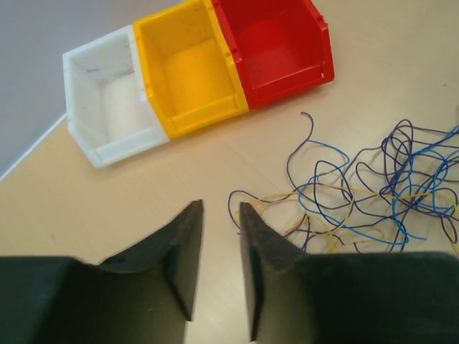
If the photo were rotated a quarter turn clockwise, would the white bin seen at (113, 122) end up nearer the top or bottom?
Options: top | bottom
top
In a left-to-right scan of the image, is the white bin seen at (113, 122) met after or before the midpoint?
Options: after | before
before
